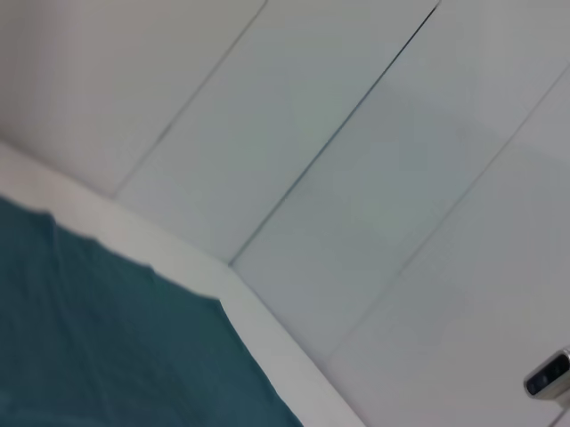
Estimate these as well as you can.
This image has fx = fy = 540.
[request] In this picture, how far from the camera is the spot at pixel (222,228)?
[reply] Approx. 1292 millimeters
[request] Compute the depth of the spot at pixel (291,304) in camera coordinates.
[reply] Approx. 1225 millimeters
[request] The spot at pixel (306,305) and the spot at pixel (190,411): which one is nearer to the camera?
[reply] The spot at pixel (190,411)
